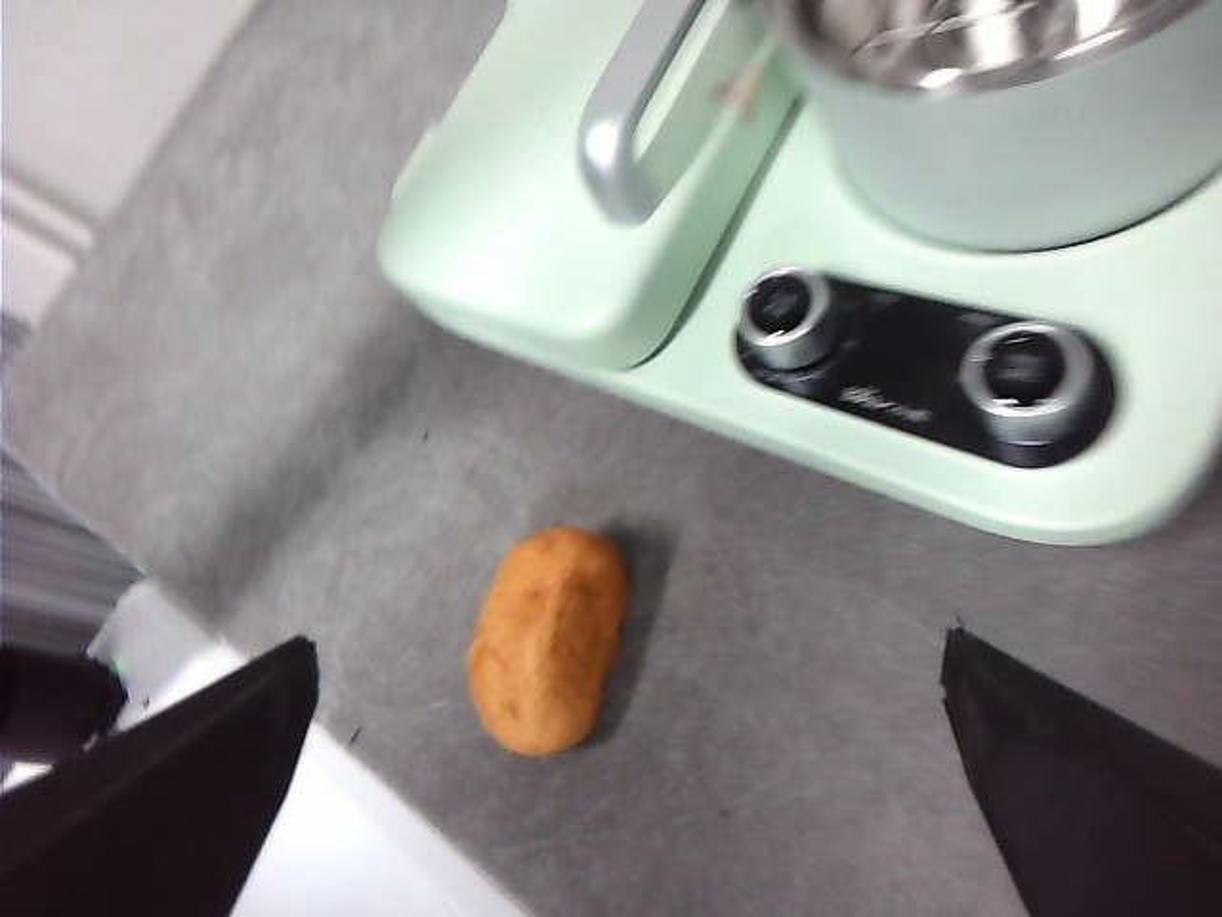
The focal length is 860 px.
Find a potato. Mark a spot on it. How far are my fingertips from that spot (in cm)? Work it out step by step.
Where the fingertips would meet: pixel (633, 662), depth ≈ 12.3 cm
Potato: pixel (545, 644), depth ≈ 33.3 cm
Ahead = object depth - fingertip depth = 33.3 - 12.3 = 21.0 cm
Right of the fingertips ≈ -3.2 cm
Down from the fingertips ≈ 4.4 cm
Straight-line distance = sqrt(ahead^2 + right^2 + down^2) = sqrt(21.0^2 + (-3.2)^2 + 4.4^2) = 21.7 cm
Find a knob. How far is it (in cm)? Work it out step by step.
Pixel: (1028, 373)
Edges: (1029, 323), (1029, 444)
Apparent span = 444 - 323 = 121 px
Actual span ≈ 3.7 cm
Depth = focal length * actual span / apparent span = 860 * 3.7 / 121 = 26.3 cm
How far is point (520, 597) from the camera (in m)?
0.345
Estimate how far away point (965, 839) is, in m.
0.285
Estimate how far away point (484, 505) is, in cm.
43.8
